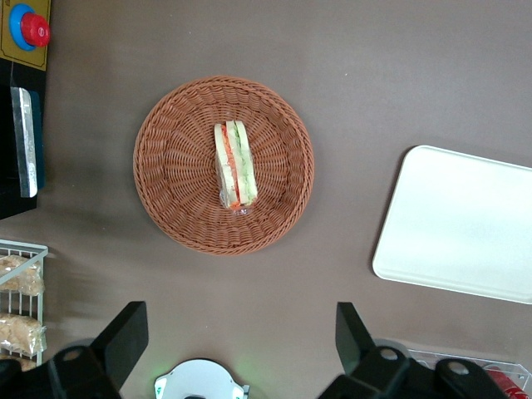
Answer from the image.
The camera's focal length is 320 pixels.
**How far do I need to slide sideways to line up with the sandwich in cm? Use a full sentence.**
Seen from the wrist camera, the sandwich is offset from the fingertips by 4 centimeters left.

**The sandwich — how far ahead of the fingertips along the approach axis in cm? Use a full sentence.**
Moving straight along its axis, the tool tip reaches the level of the sandwich after 35 centimeters.

**How far should the fingers shift up or down, in the wrist frame, to be in line with the sandwich in cm? Use a full sentence.**
Seen from the wrist camera, the sandwich sits off the gripper axis vertically, at 6 centimeters up.

